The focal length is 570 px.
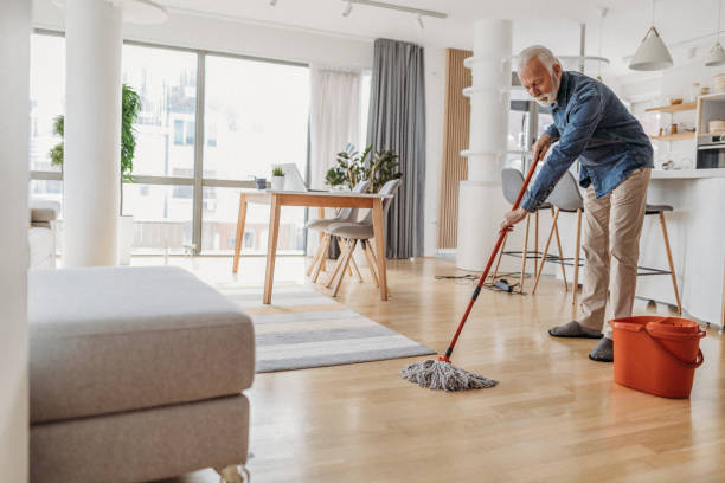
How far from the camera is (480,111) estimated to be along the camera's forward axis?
566 centimetres

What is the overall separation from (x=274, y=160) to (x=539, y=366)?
194 inches

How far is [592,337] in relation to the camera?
2.82 metres

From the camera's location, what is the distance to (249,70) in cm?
651

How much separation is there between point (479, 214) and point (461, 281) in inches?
38.8

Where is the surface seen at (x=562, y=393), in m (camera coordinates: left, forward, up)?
(-0.70, 1.99, -0.53)

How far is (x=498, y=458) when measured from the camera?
145 cm

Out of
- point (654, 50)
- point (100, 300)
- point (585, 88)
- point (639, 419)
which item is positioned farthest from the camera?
point (654, 50)

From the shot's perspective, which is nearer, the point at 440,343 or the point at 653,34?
the point at 440,343

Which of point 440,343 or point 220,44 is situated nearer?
point 440,343

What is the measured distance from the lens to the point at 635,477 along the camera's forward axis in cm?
137

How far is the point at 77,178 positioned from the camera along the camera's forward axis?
409 cm

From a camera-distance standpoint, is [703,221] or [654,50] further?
[654,50]

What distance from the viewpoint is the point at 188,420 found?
1.11 m

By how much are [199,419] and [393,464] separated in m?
0.52

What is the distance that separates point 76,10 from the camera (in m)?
3.96

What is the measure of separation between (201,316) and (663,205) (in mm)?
3180

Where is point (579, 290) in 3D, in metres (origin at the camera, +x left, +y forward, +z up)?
(-1.72, 4.50, -0.39)

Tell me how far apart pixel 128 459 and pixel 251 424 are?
0.58 m

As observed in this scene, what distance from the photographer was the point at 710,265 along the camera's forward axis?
3.16m

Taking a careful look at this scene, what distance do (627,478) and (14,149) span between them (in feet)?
4.71

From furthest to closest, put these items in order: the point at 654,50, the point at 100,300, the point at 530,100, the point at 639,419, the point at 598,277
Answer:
the point at 530,100 > the point at 654,50 > the point at 598,277 > the point at 639,419 > the point at 100,300

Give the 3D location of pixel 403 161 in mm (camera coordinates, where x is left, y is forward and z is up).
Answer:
(-488, 6770, 954)
